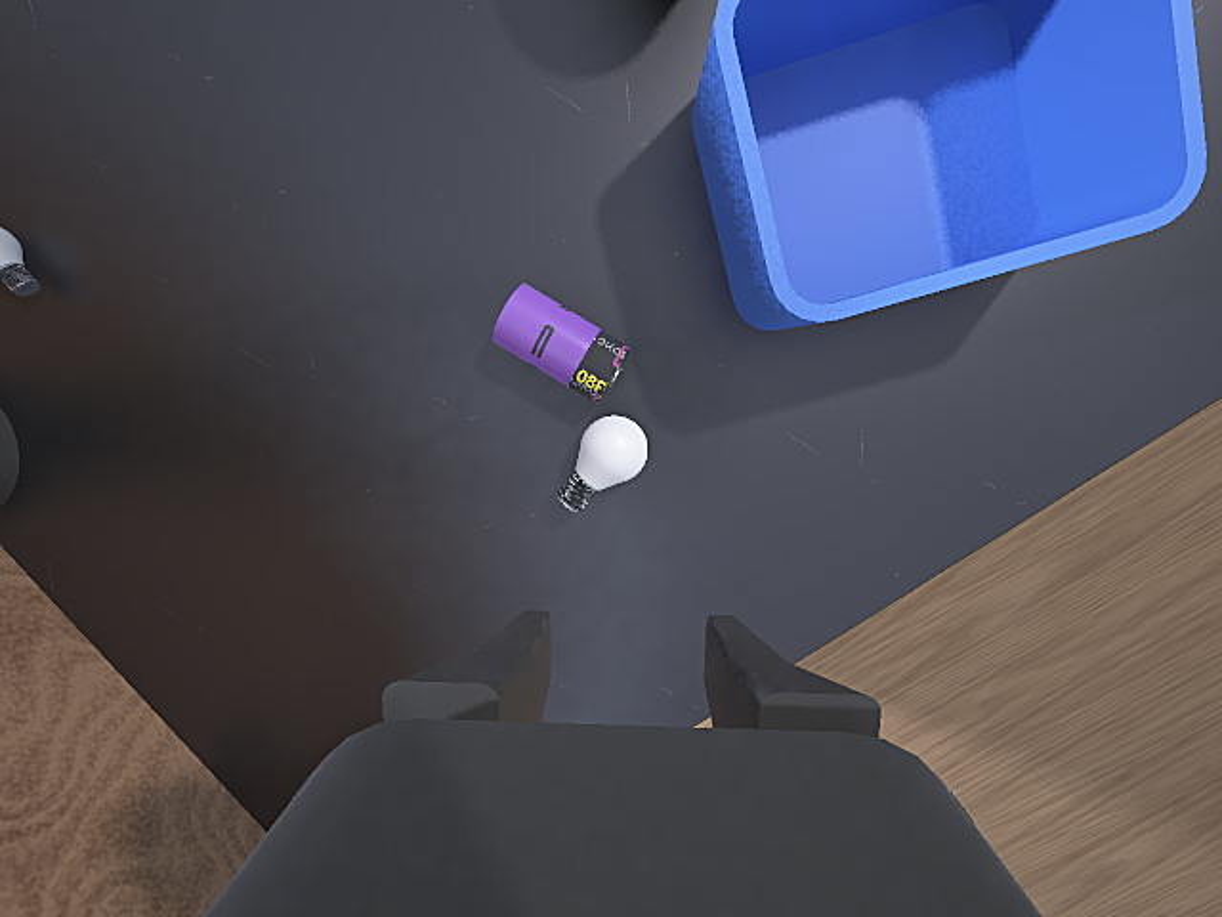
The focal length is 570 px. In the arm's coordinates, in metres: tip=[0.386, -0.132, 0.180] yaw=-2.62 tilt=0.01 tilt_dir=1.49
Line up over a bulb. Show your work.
Bulb: pixel (604, 459)
Spot straight below the gripper: (631, 475)
Error right in the image ≈ -0.013 m
Error up in the image ≈ 0.015 m
Image right, in the arm's axes = (cos(yaw), sin(yaw)) = (cos(-2.62), sin(-2.62)) = (-0.867, -0.498)
Image up, in the arm's axes = (-sin(yaw), cos(yaw)) = (0.498, -0.867)
Move = error right × image right + error up × image up = -0.013 × (-0.867, -0.498) + 0.015 × (0.498, -0.867) = (0.019, -0.007) m
Goal = tip + move = (0.386, -0.132) + (0.019, -0.007) = (0.405, -0.139) m
Distance to move = √(0.019² + (-0.007)²) = 0.02025 m
Lined up already (within 0.02 m)? 0.02025 ≥ 0.02, so no
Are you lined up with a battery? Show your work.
Battery: pixel (560, 342)
Spot straight below the gripper: (631, 475)
Error right in the image ≈ -0.036 m
Error up in the image ≈ 0.070 m
Image right, in the arm's axes = (cos(yaw), sin(yaw)) = (cos(-2.62), sin(-2.62)) = (-0.867, -0.498)
Image up, in the arm's axes = (-sin(yaw), cos(yaw)) = (0.498, -0.867)
Move = error right × image right + error up × image up = -0.036 × (-0.867, -0.498) + 0.070 × (0.498, -0.867) = (0.066, -0.043) m
Goal = tip + move = (0.386, -0.132) + (0.066, -0.043) = (0.452, -0.175) m
Distance to move = √(0.066² + (-0.043)²) = 0.079 m
Lined up (within 0.02 m)? 0.079 ≥ 0.02, so no
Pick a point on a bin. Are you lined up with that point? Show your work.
Bin: pixel (936, 142)
Spot straight below the gripper: (631, 475)
Error right in the image ≈ 0.144 m
Error up in the image ≈ 0.168 m
Image right, in the arm's axes = (cos(yaw), sin(yaw)) = (cos(-2.62), sin(-2.62)) = (-0.867, -0.498)
Image up, in the arm's axes = (-sin(yaw), cos(yaw)) = (0.498, -0.867)
Move = error right × image right + error up × image up = 0.144 × (-0.867, -0.498) + 0.168 × (0.498, -0.867) = (-0.041, -0.217) m
Goal = tip + move = (0.386, -0.132) + (-0.041, -0.217) = (0.345, -0.349) m
Distance to move = √((-0.041)² + (-0.217)²) = 0.221 m
Lined up (within 0.02 m)? 0.221 ≥ 0.02, so no
